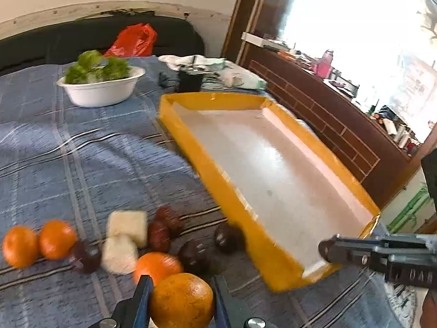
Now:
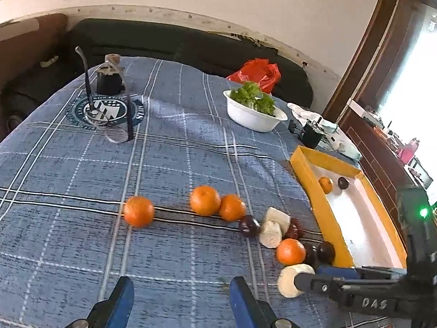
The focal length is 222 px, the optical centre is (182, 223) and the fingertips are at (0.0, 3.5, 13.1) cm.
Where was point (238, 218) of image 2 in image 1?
[68, 252]
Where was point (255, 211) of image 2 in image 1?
[102, 222]
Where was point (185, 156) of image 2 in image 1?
[11, 186]
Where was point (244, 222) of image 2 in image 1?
[73, 256]
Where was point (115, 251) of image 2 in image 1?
out of view
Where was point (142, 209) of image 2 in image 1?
out of view
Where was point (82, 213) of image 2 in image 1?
out of view
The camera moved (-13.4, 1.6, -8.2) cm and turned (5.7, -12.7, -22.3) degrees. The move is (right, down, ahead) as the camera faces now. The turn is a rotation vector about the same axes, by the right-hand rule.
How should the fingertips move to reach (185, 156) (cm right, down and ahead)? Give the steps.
Same point in image 1: (11, 186)
Lens distortion: too large to triangulate
Depth by eye ≈ 33.7 cm
Right of the camera ≈ 0.4 cm
Down from the camera ≈ -10.4 cm
Offset = (right, down, depth) - fingertips = (0.4, -10.4, 33.7) - (0.0, 3.5, 13.1) = (0.4, -13.9, 20.6) cm
Between the fingers? no
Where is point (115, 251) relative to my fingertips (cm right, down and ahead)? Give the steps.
Same point in image 1: out of view, so can't triangulate
Depth by eye ≈ 21.9 cm
Right of the camera ≈ -6.8 cm
Down from the camera ≈ 2.9 cm
Offset = (right, down, depth) - fingertips = (-6.8, 2.9, 21.9) - (0.0, 3.5, 13.1) = (-6.8, -0.6, 8.8) cm
Between the fingers? no
